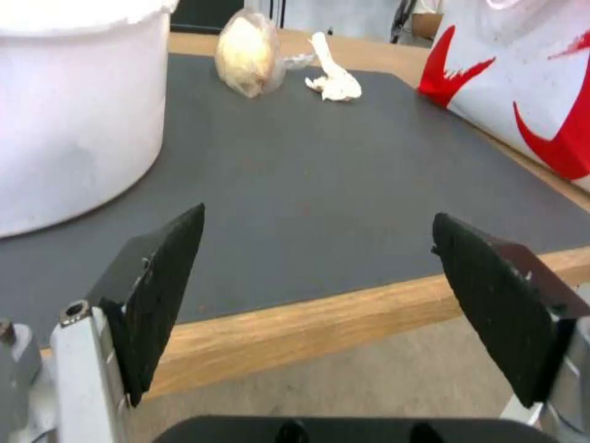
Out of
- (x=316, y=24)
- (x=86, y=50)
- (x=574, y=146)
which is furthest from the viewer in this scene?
(x=316, y=24)

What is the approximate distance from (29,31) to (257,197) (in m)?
0.14

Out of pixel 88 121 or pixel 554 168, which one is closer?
pixel 88 121

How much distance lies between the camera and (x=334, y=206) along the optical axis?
242mm

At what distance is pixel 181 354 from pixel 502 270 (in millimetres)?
133

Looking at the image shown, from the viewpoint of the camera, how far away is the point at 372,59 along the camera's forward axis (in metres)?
0.66

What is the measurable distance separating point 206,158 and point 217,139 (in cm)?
3.1

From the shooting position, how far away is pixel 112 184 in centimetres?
19.2

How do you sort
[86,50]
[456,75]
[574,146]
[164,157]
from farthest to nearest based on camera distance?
1. [456,75]
2. [574,146]
3. [164,157]
4. [86,50]

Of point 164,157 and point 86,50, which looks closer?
point 86,50

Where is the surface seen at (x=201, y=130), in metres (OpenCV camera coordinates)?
(-0.090, -0.068, 0.295)

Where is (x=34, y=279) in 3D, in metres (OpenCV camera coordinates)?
(-0.135, 0.022, 0.156)

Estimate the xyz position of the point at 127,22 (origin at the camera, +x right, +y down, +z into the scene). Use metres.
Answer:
(-0.086, -0.078, 0.155)

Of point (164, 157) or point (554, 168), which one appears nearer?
point (164, 157)

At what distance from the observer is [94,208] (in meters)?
0.19

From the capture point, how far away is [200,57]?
455mm

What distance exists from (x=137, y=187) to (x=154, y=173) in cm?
1.9

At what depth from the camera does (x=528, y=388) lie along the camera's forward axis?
0.08 meters

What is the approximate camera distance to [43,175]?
6.17 inches

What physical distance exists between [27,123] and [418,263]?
23.1 cm

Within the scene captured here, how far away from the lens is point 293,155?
0.952 ft

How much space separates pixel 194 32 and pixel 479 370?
1.29 meters

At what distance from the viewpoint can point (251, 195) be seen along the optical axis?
0.766 feet
